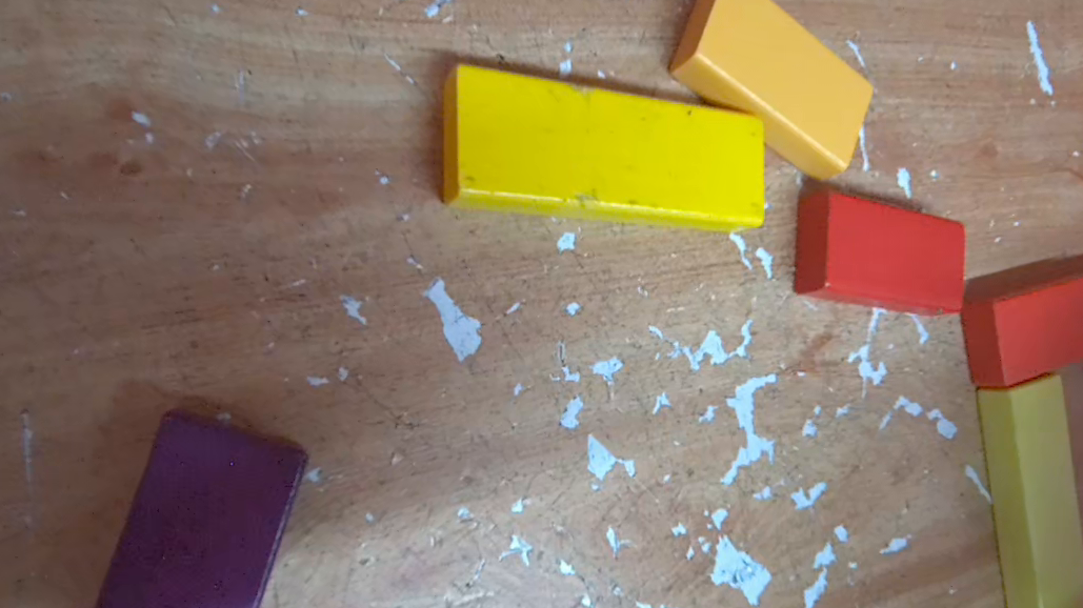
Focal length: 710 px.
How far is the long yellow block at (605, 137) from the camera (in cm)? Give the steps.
Actual size ≈ 3.0 cm
Edge pixels: (598, 216), (610, 92)
Apparent size = sqrt((610 - 598)^2 + (216 - 92)^2) = 125 px
Distance = focal length * actual size / apparent size = 710 * 3.0 / 125 = 17.0 cm
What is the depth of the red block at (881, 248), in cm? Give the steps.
Actual size ≈ 3.0 cm
Edge pixels: (872, 305), (889, 205)
Apparent size = sqrt((889 - 872)^2 + (305 - 205)^2) = 101 px
Distance = focal length * actual size / apparent size = 710 * 3.0 / 101 = 21.1 cm
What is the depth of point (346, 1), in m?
0.169
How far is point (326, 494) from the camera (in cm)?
16.6
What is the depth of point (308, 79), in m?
0.165
